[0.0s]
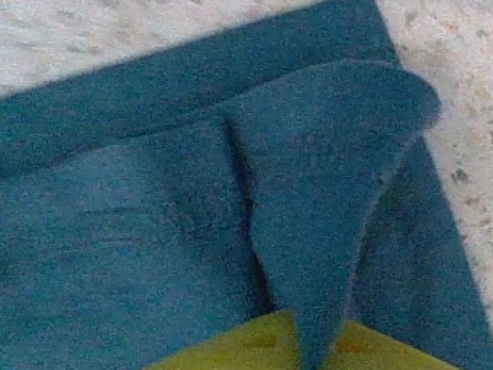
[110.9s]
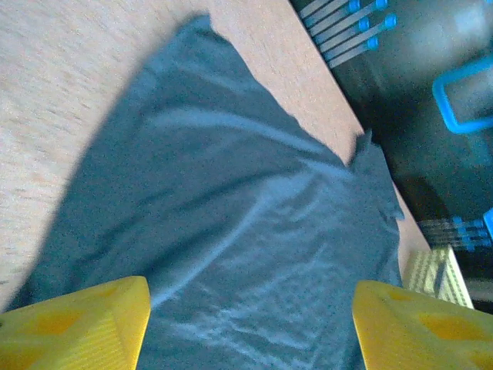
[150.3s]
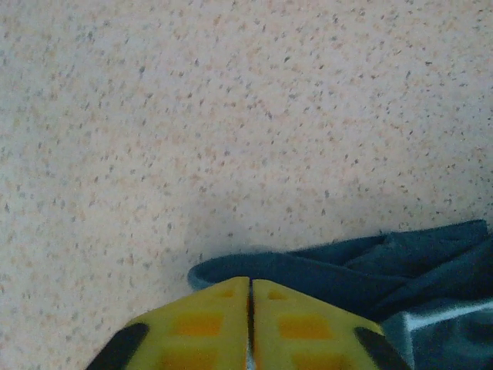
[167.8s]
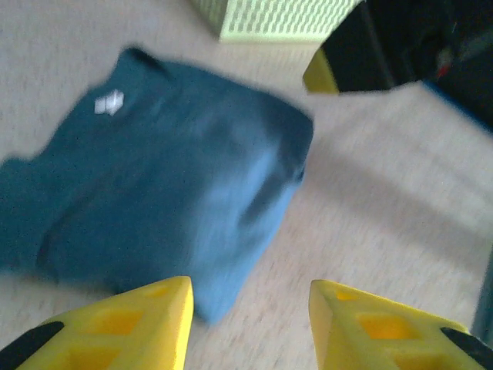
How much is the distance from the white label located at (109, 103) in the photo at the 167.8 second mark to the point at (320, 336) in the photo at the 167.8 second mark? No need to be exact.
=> About 20 cm
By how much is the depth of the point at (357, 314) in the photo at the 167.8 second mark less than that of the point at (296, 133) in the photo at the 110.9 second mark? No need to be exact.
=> 40 cm
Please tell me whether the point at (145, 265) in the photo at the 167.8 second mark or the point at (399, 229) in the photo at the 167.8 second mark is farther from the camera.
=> The point at (399, 229) in the photo at the 167.8 second mark
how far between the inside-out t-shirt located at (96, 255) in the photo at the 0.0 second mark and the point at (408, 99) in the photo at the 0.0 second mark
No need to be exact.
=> About 8 cm
